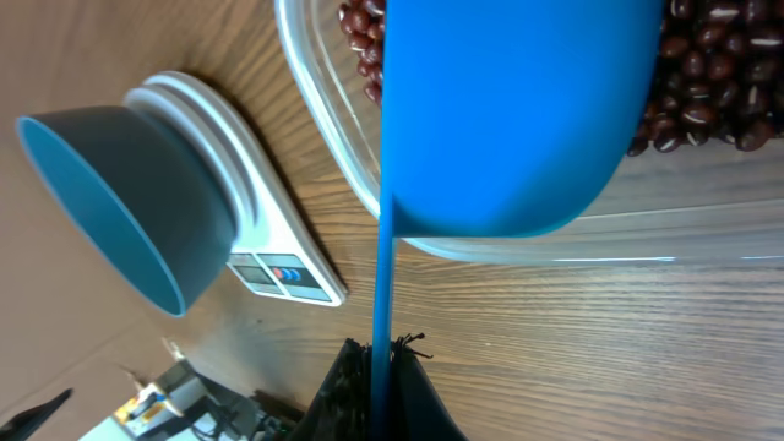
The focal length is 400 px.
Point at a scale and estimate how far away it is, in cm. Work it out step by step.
Position in the image: (278, 263)
Opposite edges: (160, 73), (306, 301)
Apparent span = sqrt((306 - 160)**2 + (301 - 73)**2) = 271 px
Real span ~ 21.7 cm
Depth = focal length * real span / apparent span = 400 * 21.7 / 271 = 32.0 cm
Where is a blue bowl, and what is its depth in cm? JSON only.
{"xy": [124, 172], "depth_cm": 22.7}
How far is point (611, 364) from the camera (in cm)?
21.6
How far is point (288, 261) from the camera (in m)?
0.330
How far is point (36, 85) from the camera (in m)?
0.546
